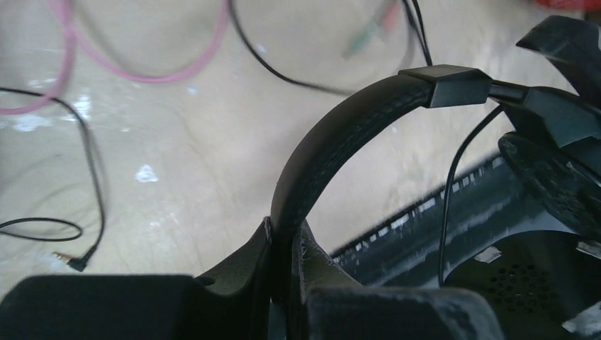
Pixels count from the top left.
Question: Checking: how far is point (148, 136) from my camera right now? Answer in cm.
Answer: 26.1 centimeters

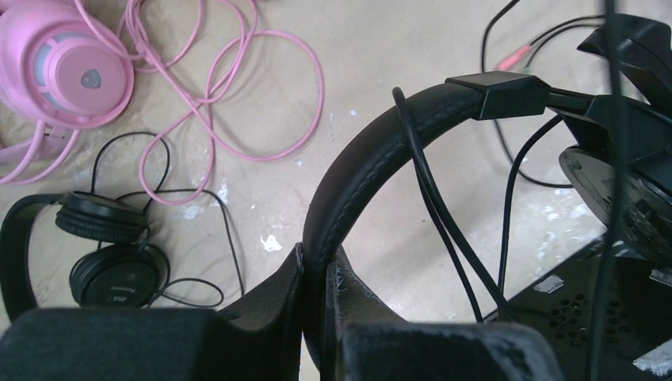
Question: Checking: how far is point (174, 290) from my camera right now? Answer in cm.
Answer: 35.3 centimeters

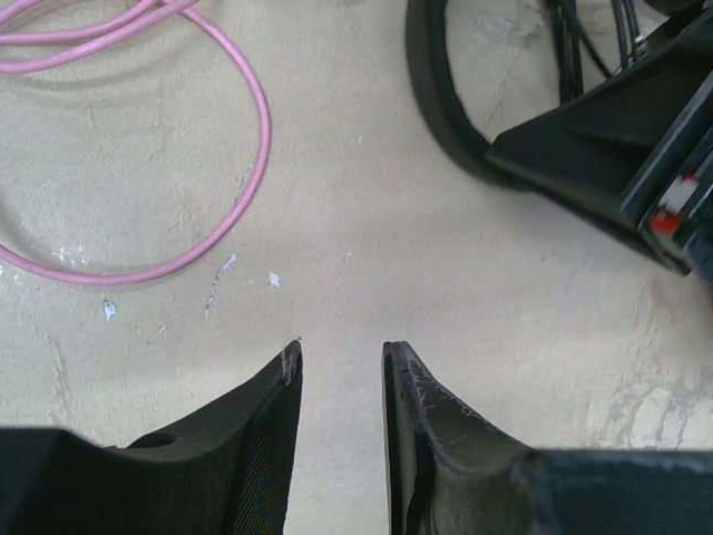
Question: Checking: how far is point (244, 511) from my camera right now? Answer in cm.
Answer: 7.3 centimeters

